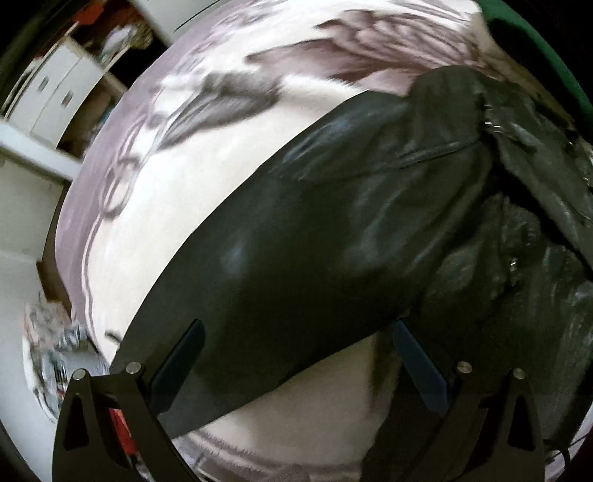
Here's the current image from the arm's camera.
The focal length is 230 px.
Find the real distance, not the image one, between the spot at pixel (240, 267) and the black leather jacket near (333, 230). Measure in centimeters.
Just about 7.1 cm.
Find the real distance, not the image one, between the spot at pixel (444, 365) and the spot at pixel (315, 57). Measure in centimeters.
Just about 31.4 cm.
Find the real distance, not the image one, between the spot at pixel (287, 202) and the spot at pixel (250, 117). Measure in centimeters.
Just about 11.9 cm.
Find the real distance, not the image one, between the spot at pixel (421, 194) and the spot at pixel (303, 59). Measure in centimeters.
Just about 22.1 cm.
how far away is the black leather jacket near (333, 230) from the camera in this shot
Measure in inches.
Its depth is about 6.0 in.
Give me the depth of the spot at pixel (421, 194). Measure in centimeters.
Its depth is about 14.4 cm.
